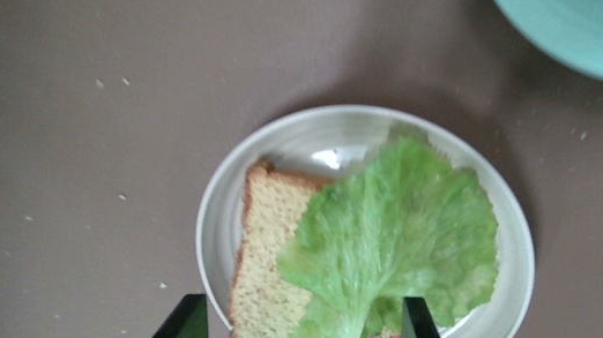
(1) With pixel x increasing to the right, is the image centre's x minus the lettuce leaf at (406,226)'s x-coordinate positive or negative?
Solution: negative
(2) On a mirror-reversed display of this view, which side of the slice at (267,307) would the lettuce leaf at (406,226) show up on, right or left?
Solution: left
